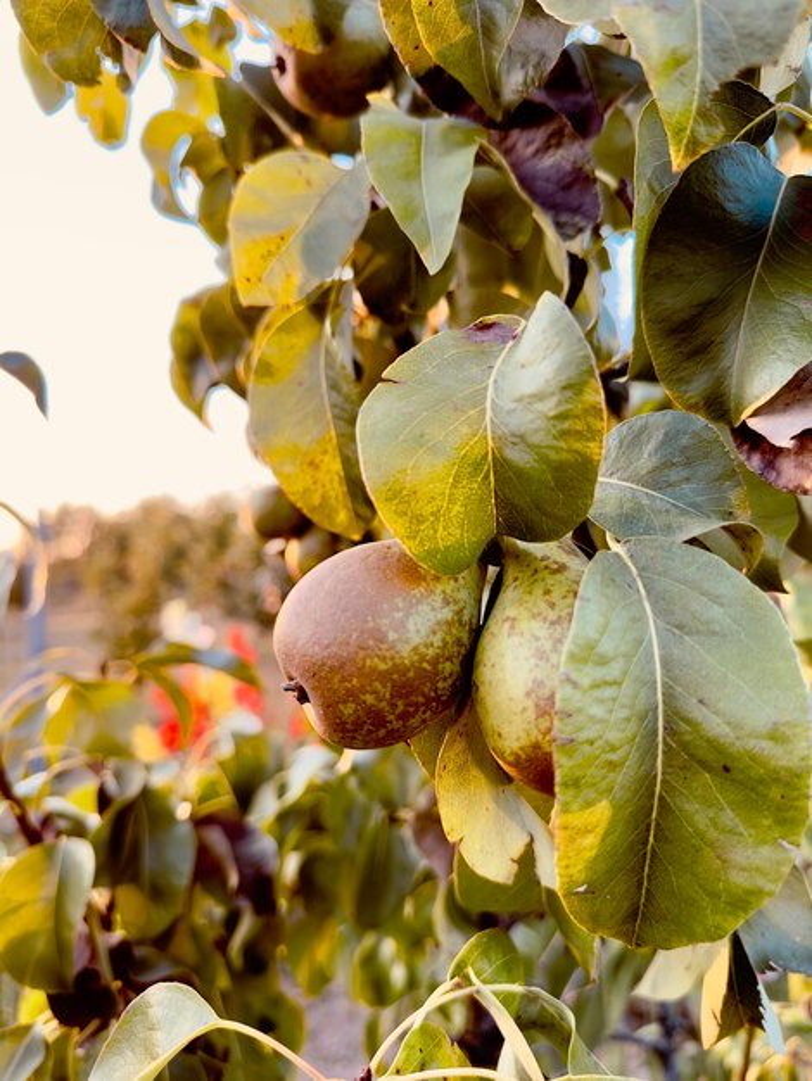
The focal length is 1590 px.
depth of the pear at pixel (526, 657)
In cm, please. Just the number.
48.5
